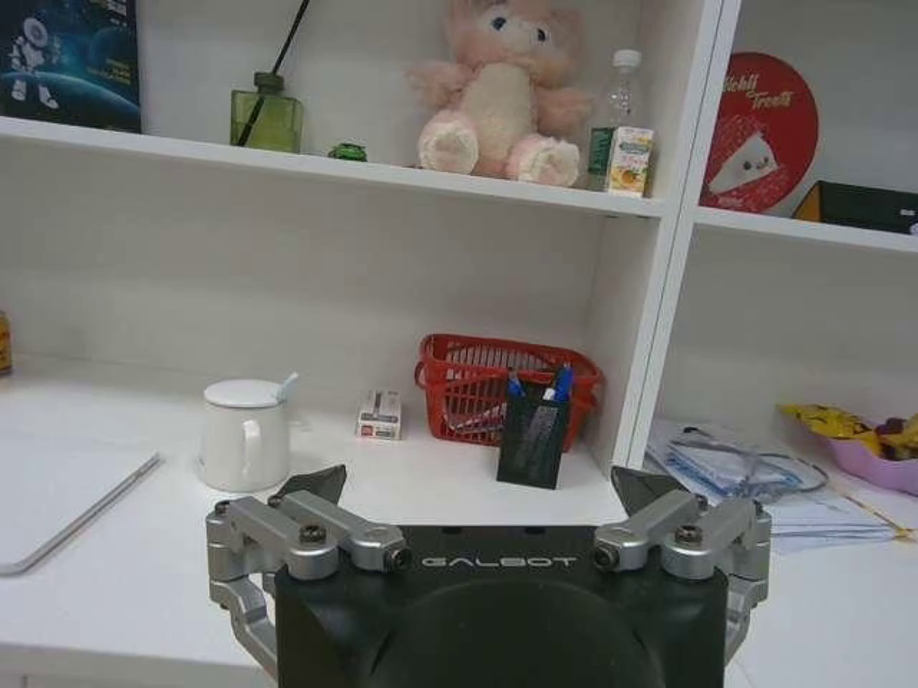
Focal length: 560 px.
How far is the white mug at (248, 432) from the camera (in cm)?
55.3
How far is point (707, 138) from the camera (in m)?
0.613
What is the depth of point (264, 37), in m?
0.802
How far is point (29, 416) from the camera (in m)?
0.684
